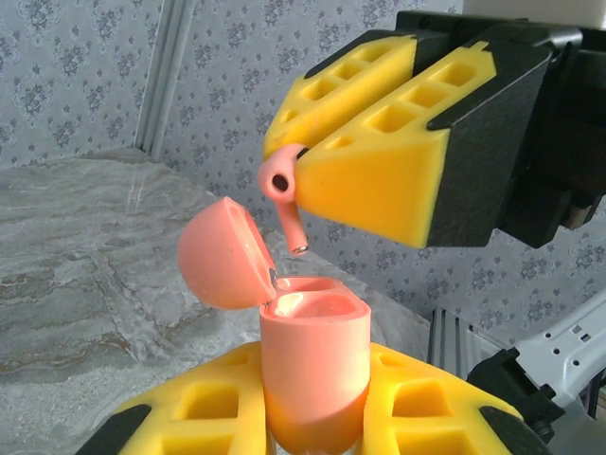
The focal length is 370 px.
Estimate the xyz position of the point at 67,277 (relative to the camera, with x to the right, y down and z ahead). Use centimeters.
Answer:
(-28.2, 6.0, 44.4)

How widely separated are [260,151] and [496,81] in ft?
2.263

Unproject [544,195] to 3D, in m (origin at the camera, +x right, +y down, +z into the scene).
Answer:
(0.074, -0.010, 0.111)

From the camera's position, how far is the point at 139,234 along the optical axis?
0.566 metres

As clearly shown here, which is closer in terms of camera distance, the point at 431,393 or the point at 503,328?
the point at 431,393

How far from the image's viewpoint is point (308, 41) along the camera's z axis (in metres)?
0.649

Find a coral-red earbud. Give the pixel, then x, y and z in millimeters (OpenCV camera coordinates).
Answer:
(284, 194), at (-4, -8, 85)

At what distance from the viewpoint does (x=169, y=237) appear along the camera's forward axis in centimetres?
59.3

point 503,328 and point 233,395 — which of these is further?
point 503,328

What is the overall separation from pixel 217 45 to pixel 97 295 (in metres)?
0.511

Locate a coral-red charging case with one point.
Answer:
(311, 360)

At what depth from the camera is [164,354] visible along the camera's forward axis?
0.412m

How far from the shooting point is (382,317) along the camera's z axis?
62.3cm

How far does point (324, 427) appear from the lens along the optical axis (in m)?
0.063

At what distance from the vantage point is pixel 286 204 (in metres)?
0.088

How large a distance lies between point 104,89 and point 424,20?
0.720 metres

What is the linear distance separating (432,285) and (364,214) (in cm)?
65.5

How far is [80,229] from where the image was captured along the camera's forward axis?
523 millimetres

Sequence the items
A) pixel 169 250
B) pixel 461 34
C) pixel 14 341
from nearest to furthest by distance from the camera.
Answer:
pixel 461 34
pixel 14 341
pixel 169 250
